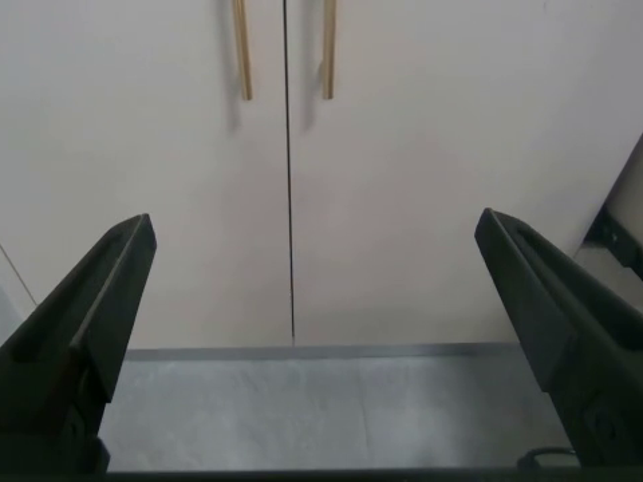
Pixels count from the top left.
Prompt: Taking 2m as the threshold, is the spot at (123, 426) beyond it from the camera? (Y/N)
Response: N.

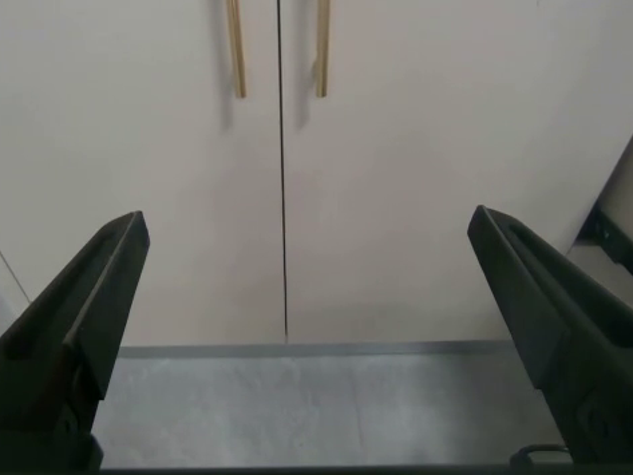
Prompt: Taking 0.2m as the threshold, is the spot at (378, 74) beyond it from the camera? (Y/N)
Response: Y.

